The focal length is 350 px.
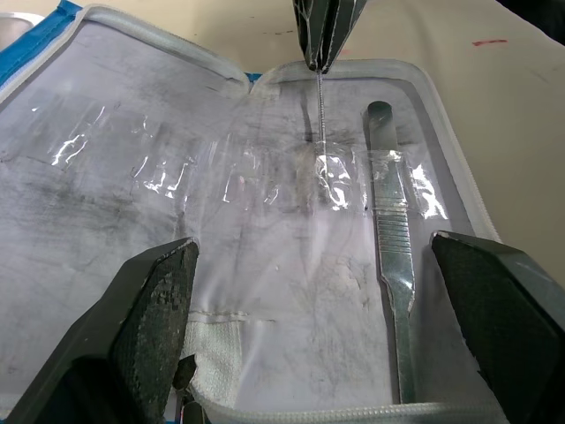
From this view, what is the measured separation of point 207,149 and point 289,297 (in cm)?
6.3

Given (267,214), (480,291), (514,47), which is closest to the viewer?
(480,291)

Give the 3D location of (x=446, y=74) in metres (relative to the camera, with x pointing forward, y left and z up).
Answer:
(0.176, -0.083, 0.070)

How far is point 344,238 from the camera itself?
0.345 feet

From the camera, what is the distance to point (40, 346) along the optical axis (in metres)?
0.079

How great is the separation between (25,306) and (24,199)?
3.2 centimetres

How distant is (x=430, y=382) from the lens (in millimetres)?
81

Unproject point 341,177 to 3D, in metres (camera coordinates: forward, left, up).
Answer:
(0.116, -0.019, 0.011)

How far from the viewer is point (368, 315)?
9.0 cm

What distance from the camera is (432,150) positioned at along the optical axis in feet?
0.415

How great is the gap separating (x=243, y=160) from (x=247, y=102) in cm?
3.5

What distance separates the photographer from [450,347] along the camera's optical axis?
8.6 cm

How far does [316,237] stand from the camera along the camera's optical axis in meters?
0.105

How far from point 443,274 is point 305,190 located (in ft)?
0.156

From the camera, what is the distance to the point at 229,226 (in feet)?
0.353

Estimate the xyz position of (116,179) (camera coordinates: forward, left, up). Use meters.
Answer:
(0.110, 0.053, 0.010)

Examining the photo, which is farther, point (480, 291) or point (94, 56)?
point (94, 56)

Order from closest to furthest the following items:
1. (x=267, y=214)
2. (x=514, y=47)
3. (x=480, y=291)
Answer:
(x=480, y=291)
(x=267, y=214)
(x=514, y=47)

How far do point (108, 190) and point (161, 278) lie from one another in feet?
0.158

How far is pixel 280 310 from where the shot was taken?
92 millimetres

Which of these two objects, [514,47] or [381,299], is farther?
[514,47]

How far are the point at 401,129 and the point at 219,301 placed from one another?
9.4 centimetres
